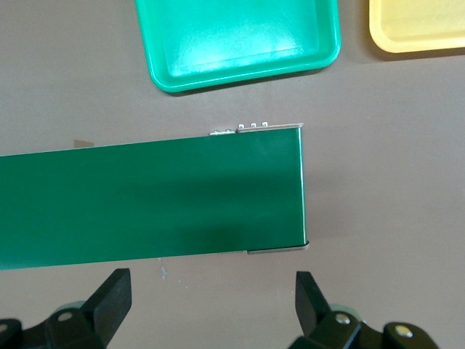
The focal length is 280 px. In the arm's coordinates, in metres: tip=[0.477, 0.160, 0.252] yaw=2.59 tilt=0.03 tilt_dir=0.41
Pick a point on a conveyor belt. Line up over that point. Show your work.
Conveyor belt: pixel (146, 204)
Spot straight below the gripper: (226, 202)
Error right in the picture ≈ -0.100 m
Error up in the picture ≈ -0.001 m
Picture right, in the arm's axes = (cos(yaw), sin(yaw)) = (cos(2.59), sin(2.59)) = (-0.852, 0.524)
Picture up, in the arm's axes = (-sin(yaw), cos(yaw)) = (-0.524, -0.852)
Move = error right * picture right + error up * picture up = -0.100 * (-0.852, 0.524) + (-0.001) * (-0.524, -0.852) = (0.086, -0.052) m
New position = tip + move = (0.477, 0.160) + (0.086, -0.052) = (0.563, 0.108) m
Length of the move = sqrt(0.086^2 + (-0.052)^2) = 0.100 m
Lined up already (within 0.02 m)? 0.100 >= 0.02, so no
